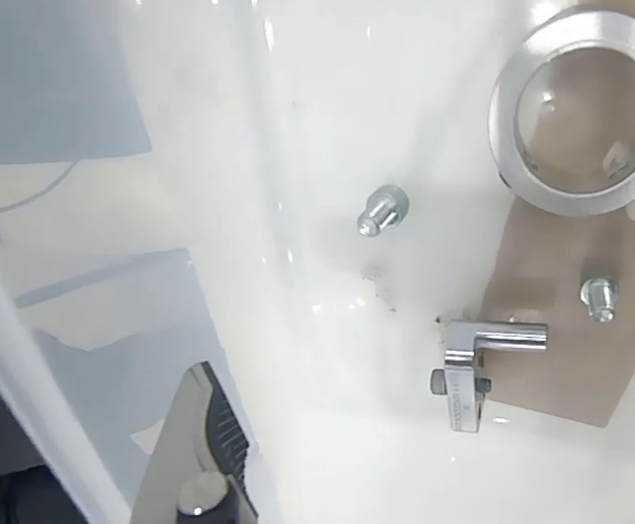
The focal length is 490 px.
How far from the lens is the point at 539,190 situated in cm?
12.9

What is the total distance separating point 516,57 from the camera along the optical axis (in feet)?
0.388

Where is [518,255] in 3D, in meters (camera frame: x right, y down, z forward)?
(0.067, -0.004, 0.152)

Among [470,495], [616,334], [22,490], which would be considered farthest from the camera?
[22,490]

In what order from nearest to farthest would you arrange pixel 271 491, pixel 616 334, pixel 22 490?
pixel 616 334 → pixel 271 491 → pixel 22 490

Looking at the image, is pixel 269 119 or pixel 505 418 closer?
pixel 269 119

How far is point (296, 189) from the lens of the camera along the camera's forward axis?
173mm

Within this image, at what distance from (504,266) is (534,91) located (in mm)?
56

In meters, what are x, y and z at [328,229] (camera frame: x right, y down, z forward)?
(0.006, -0.012, 0.175)

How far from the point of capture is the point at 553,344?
0.529 feet

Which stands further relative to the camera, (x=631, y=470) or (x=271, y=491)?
(x=271, y=491)

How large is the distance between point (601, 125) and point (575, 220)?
0.029 m

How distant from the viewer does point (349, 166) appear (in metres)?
0.161

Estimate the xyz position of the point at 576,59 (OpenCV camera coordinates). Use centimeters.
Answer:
(6.6, -5.4, 11.9)

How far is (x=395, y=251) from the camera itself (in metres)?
0.169

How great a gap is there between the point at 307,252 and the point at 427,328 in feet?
0.173

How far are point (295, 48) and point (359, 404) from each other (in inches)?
5.53

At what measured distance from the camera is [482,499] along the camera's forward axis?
0.216 m

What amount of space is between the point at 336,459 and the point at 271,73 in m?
0.176

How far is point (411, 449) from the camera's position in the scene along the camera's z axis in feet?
0.710

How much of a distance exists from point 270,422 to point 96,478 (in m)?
0.127

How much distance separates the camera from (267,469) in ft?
0.869

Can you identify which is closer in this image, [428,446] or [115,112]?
[115,112]
